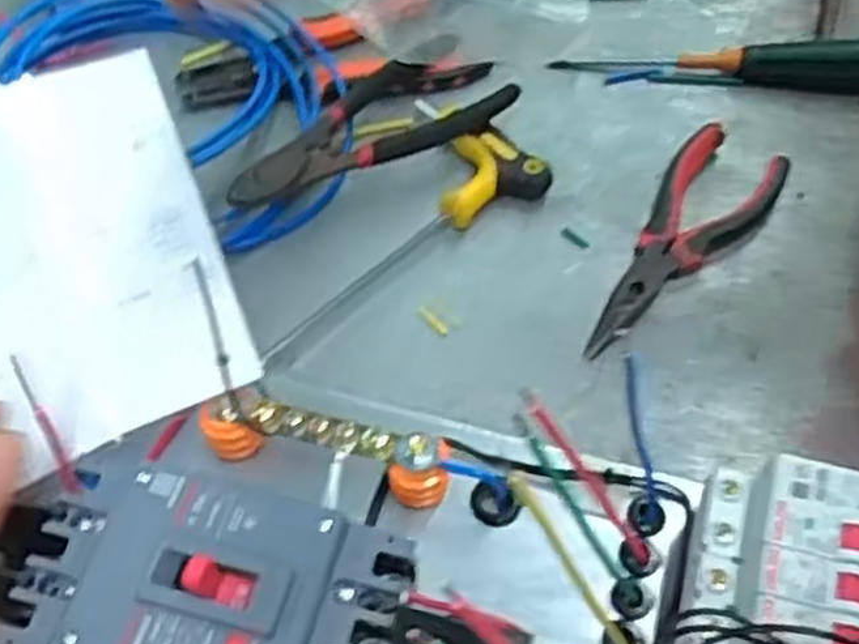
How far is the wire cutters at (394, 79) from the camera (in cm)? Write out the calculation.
Edges: (228, 189), (519, 88)
Actual span parallel to the image plane ≈ 16.4 cm
Span in the image = √((519 - 228)² + (189 - 88)²) = 308 px
Focal length ≈ 1010 px
Distance = focal length · actual span / span in the image = 1010 · 16.4 / 308 = 53.8 cm
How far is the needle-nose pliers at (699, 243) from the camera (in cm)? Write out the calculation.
Edges: (713, 122), (594, 360)
Actual span parallel to the image plane ≈ 13.1 cm
Span in the image = √((713 - 594)² + (360 - 122)²) = 266 px
Distance = focal length · actual span / span in the image = 1010 · 13.1 / 266 = 49.7 cm
